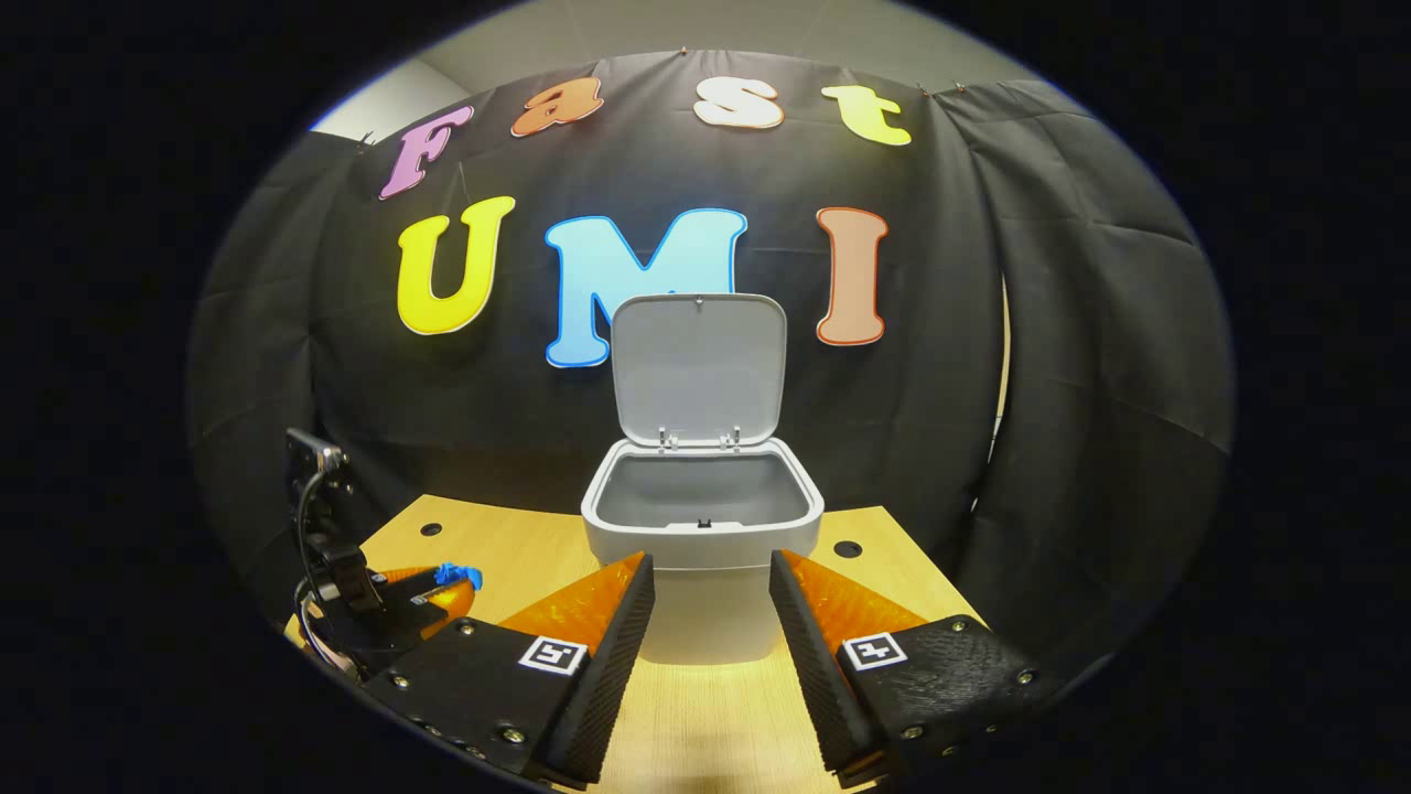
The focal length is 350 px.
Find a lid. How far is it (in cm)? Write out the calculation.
Position in the image: (698, 364)
Edges: (615, 368), (783, 371)
Span in pixels = √((783 − 615)² + (371 − 368)²) = 168 px
True span ≈ 18.4 cm
Distance from the camera = focal length × true span / span in pixels = 350 × 18.4 / 168 = 38.3 cm
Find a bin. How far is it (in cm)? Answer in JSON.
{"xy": [702, 596], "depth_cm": 25.5}
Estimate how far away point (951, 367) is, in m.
0.568
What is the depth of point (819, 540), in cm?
57.6
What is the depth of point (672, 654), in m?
0.298
